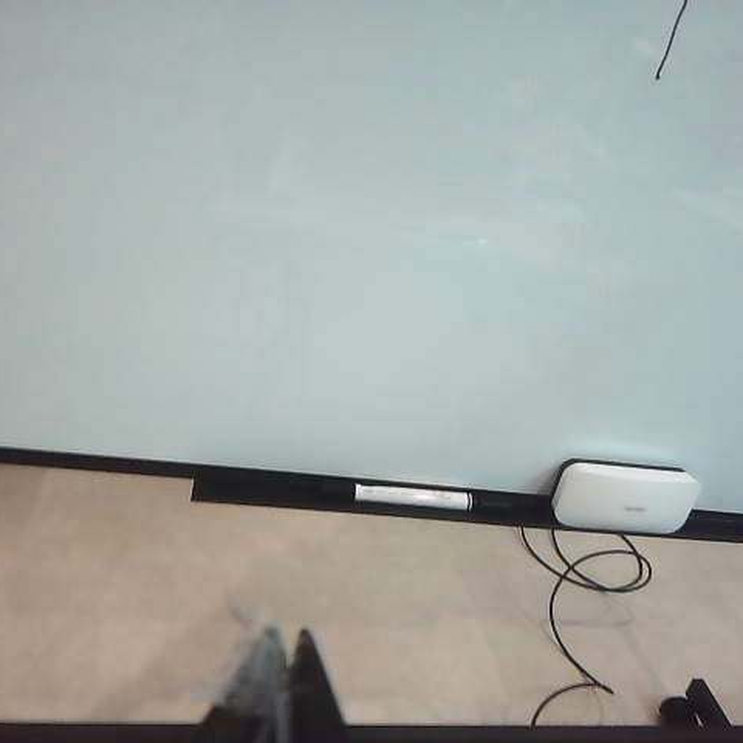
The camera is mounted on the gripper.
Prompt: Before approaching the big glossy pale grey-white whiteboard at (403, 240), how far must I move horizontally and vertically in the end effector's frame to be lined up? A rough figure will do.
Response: 0.04m right, 0.09m down.

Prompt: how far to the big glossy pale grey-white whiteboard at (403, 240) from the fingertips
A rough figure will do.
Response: 0.45m.

